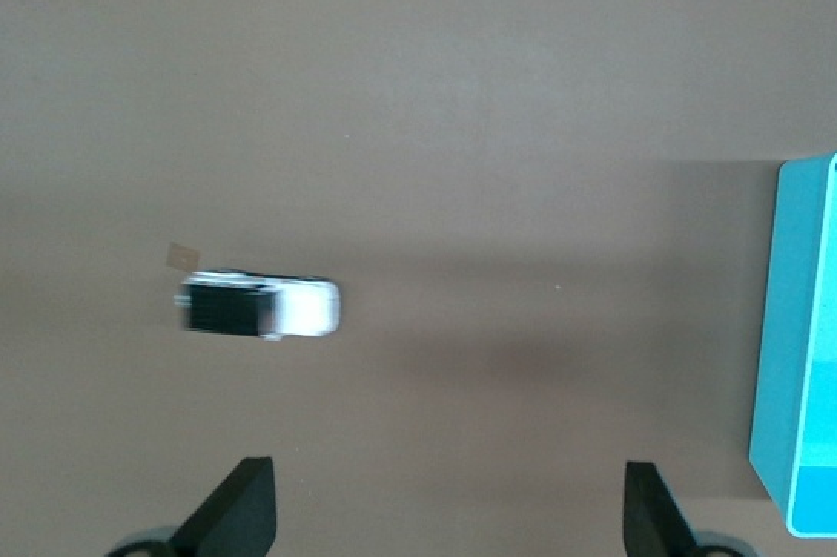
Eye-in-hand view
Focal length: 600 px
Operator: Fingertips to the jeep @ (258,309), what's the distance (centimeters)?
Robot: 36.2 cm.
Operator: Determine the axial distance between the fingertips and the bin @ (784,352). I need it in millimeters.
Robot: About 343 mm along the axis.
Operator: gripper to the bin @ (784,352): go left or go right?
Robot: Pretty sure it's right.
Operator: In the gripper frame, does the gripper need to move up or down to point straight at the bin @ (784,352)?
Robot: It's down in the gripper's frame.
